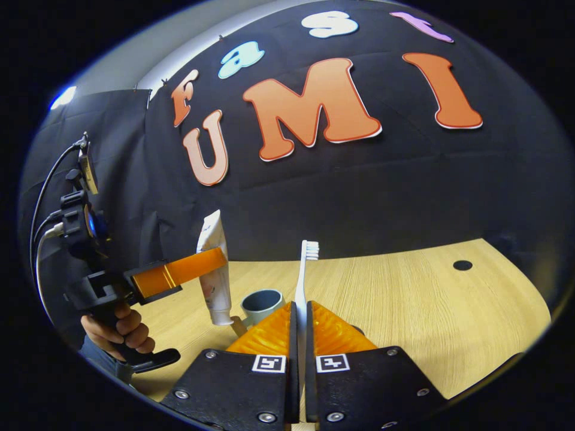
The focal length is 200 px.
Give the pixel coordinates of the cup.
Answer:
(262,304)

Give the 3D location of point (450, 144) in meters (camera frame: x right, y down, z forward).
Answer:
(0.409, -0.212, 0.323)

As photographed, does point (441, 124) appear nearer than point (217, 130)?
Yes

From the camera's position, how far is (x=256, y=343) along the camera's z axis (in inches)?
3.14

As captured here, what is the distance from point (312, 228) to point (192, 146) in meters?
0.668

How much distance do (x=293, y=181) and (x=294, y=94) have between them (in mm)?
308

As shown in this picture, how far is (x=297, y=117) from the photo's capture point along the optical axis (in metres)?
0.482

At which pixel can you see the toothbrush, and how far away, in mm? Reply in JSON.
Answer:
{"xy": [301, 292], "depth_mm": 144}

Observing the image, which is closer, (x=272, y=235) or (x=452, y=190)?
(x=452, y=190)

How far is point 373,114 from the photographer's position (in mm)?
388

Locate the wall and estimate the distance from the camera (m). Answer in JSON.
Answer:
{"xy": [392, 198], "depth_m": 0.468}

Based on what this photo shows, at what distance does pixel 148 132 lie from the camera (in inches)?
33.22

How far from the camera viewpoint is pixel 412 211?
454 mm

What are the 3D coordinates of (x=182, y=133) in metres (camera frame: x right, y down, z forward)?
(-0.509, -0.449, 0.750)

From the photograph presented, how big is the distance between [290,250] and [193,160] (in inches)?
24.39

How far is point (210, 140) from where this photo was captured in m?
0.682

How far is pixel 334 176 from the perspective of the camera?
20.38 inches

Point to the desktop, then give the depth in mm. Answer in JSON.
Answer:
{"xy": [404, 310], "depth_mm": 280}

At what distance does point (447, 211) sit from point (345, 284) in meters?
0.375

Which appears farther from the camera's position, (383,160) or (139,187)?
(139,187)

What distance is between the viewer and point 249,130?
57.5 centimetres
